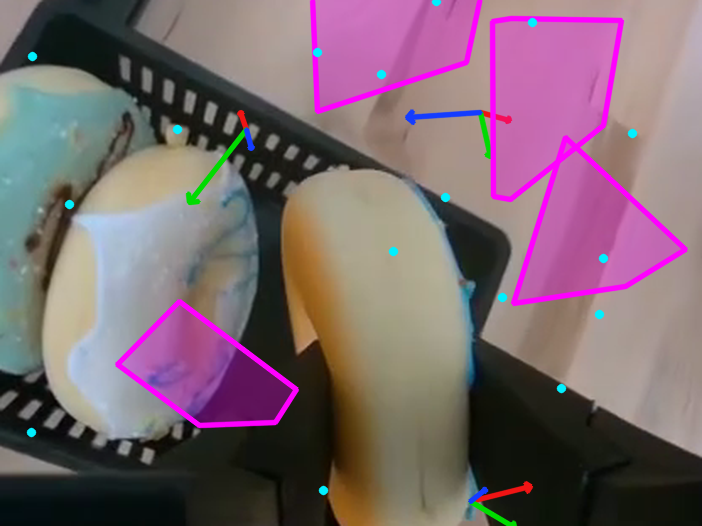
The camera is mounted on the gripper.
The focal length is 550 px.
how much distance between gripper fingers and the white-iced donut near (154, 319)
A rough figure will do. 6 centimetres
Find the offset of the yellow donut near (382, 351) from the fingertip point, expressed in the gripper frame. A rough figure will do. left: 1 centimetre, up: 1 centimetre and back: 2 centimetres
